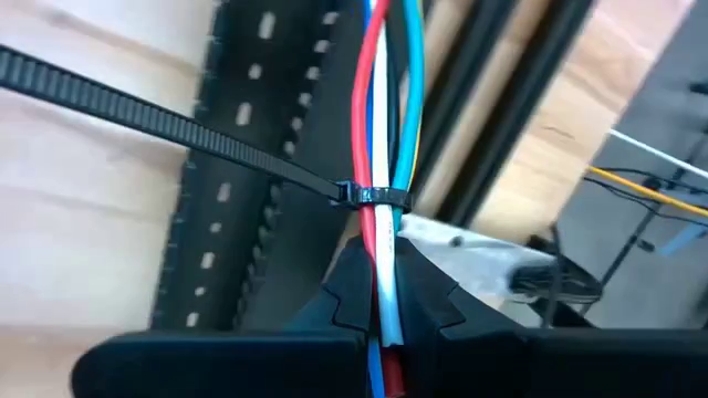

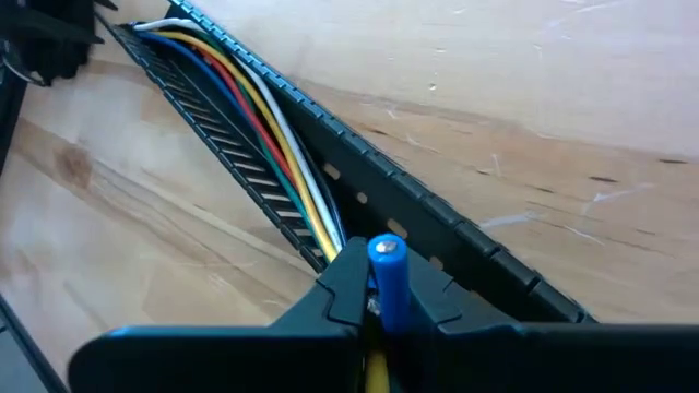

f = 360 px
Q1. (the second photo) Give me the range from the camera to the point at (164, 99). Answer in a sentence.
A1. From the lens, the point at (164, 99) is about 11.7 inches away.

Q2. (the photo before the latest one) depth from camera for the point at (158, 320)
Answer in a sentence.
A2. From the look of it, the point at (158, 320) is 8.7 inches from the camera.

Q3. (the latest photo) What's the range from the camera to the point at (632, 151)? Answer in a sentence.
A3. The range from the camera to the point at (632, 151) is 4.9 inches.

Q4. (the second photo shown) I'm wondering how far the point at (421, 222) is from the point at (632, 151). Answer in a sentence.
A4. The estimated distance from the point at (421, 222) to the point at (632, 151) is 3.1 inches.

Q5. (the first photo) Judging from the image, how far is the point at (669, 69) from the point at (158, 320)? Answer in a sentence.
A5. The direct distance between the point at (669, 69) and the point at (158, 320) works out to 67.5 inches.

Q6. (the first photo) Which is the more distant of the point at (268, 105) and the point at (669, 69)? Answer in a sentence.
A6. Comparing the point at (268, 105) with the point at (669, 69), the object at greater depth is the point at (669, 69).

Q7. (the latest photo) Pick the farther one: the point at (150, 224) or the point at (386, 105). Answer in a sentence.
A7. Of the point at (150, 224) and the point at (386, 105), the more remote from the camera is the point at (150, 224).

